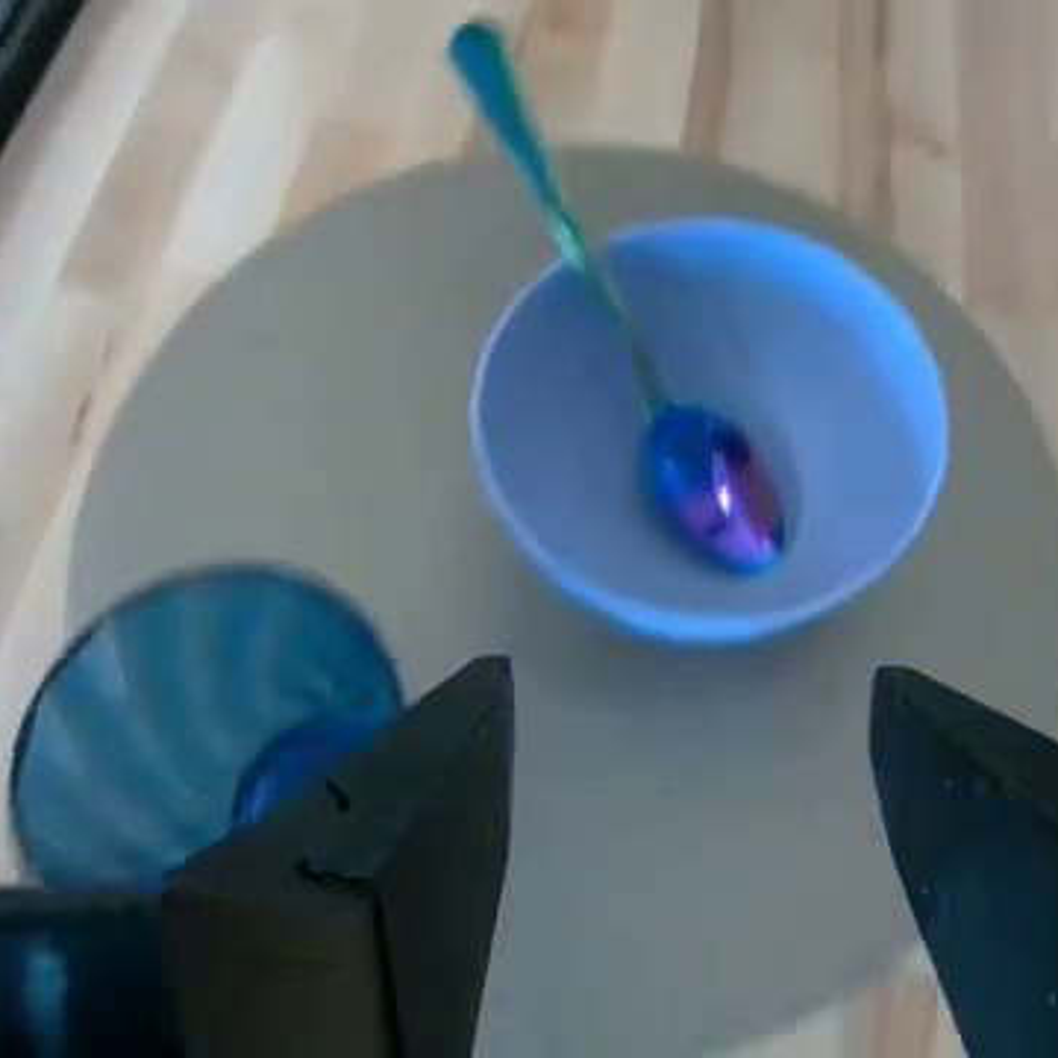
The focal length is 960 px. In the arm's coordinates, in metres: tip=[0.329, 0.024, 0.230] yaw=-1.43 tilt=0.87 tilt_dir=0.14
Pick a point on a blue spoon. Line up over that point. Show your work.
Blue spoon: at (680, 480)
Going straight down, the gripper lands at: (645, 947)
Gap right in the picture ≈ 0.012 m
Gap up in the picture ≈ 0.148 m
Picture right, in the arm's axes = (cos(yaw), sin(yaw)) = (cos(-1.43), sin(-1.43)) = (0.140, -0.990)
Picture up, in the arm's axes = (-sin(yaw), cos(yaw)) = (0.990, 0.140)
Move = gap right × picture right + gap up × picture up = 0.012 × (0.140, -0.990) + 0.148 × (0.990, 0.140) = (0.148, 0.009) m
Goal = tip + move = (0.329, 0.024) + (0.148, 0.009) = (0.477, 0.033) m
Distance to move = √(0.148² + 0.009²) = 0.148 m
Lined up before moving (within 0.02 m)? 0.148 ≥ 0.02, so no
